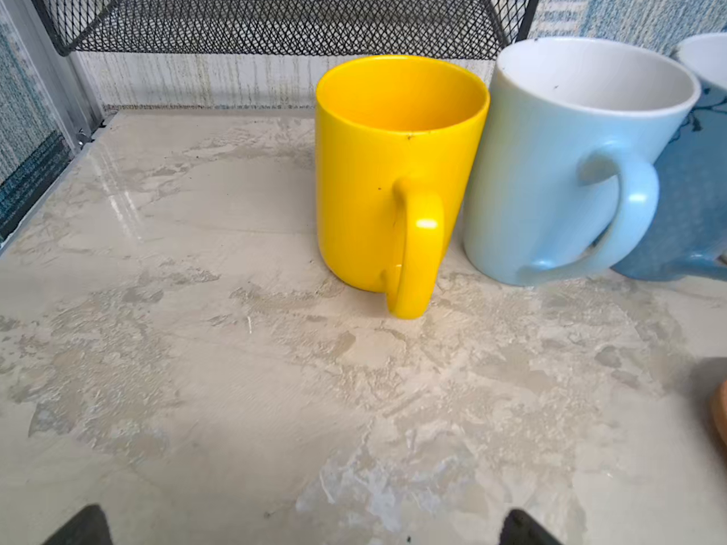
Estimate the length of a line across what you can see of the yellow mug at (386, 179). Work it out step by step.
Physical span ≈ 7.4 cm
Edges: (315, 159), (462, 201)
Apparent span = √((462 - 315)² + (201 - 159)²) = 153 px
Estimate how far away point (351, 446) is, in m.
0.18
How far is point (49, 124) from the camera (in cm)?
40.0
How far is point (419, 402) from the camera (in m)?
0.19
